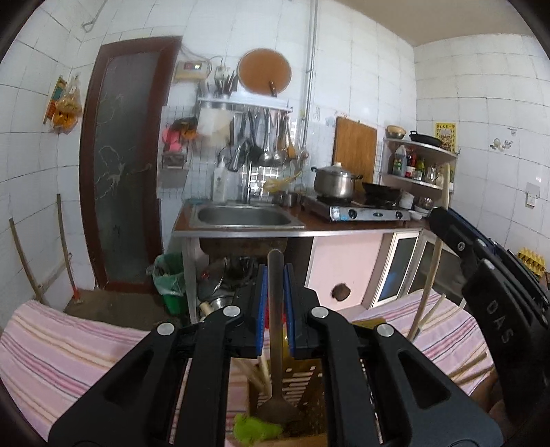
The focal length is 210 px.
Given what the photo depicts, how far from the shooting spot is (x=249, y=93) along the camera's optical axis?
3.922 feet

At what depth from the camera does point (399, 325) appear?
1.136 ft

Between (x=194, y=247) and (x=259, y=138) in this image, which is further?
(x=259, y=138)

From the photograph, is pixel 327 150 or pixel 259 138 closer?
pixel 259 138

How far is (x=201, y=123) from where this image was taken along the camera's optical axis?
3.389 ft

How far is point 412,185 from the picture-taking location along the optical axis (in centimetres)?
182.8

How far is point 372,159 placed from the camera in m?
1.634

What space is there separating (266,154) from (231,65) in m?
0.675

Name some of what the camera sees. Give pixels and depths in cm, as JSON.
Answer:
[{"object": "metal spoon handle", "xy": [275, 292], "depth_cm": 11.2}, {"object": "dull metal spoon", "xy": [275, 343], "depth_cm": 10.5}, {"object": "yellow slotted utensil holder", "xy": [302, 381], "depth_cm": 15.8}]

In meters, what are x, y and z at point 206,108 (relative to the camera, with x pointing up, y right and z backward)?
(0.627, -0.386, -1.042)

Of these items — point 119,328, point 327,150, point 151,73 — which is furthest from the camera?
point 327,150

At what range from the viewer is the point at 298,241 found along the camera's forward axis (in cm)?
104.5

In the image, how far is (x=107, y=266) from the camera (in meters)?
1.222

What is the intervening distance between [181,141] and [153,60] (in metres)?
0.657

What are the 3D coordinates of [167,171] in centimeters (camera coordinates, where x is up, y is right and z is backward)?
(29.8, -67.6, -119.8)

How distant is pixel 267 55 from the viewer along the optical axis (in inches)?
44.84

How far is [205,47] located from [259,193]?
1096 mm

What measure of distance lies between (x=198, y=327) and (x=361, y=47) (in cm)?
218.3
